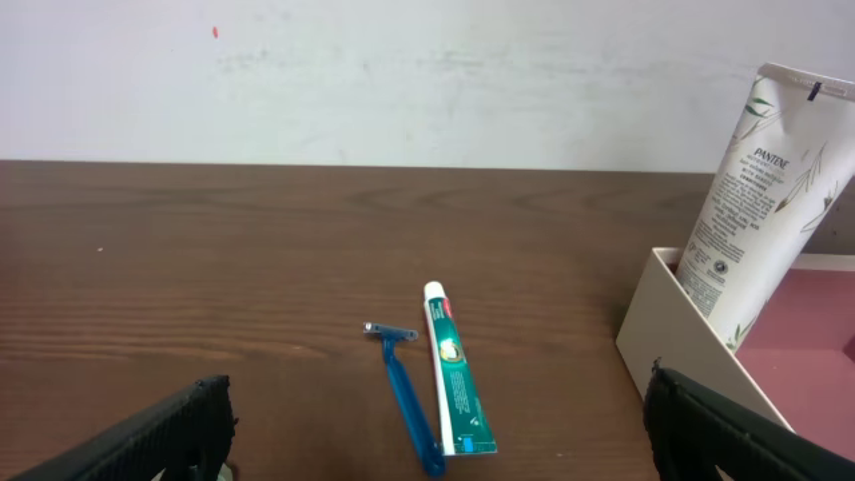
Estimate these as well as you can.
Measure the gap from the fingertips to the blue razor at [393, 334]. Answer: ~24.5 centimeters
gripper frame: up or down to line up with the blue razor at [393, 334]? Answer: down
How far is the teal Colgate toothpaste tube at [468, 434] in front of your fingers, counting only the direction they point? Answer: ~11.3 centimeters
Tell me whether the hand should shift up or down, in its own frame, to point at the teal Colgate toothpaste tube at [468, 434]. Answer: down
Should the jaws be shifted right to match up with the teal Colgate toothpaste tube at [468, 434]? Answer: yes
